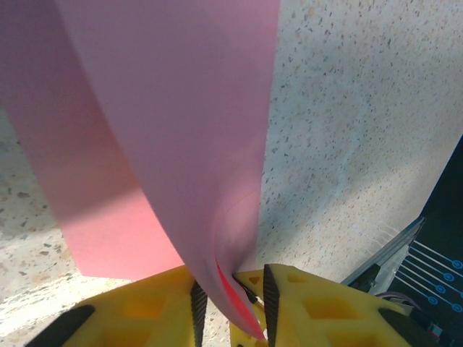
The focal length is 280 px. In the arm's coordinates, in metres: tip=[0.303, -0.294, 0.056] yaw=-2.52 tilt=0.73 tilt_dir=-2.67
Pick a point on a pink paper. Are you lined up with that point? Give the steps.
Pink paper: at (116, 238)
Going straight down, the gripper lands at: (168, 211)
Gap right in the picture ≈ -0.023 m
Gap up in the picture ≈ -0.002 m
Picture right, in the arm's axes = (cos(yaw), sin(yaw)) = (cos(-2.52), sin(-2.52)) = (-0.813, -0.582)
Picture up, in the arm's axes = (-sin(yaw), cos(yaw)) = (0.582, -0.813)
Move = gap right · picture right + gap up · picture up = -0.023 · (-0.813, -0.582) + (-0.002) · (0.582, -0.813) = (0.018, 0.015) m
Target = tip + move = (0.303, -0.294) + (0.018, 0.015) = (0.321, -0.279) m
Length of the move = √(0.018² + 0.015²) = 0.023 m
Lined up (within 0.02 m)? 0.023 ≥ 0.02, so no
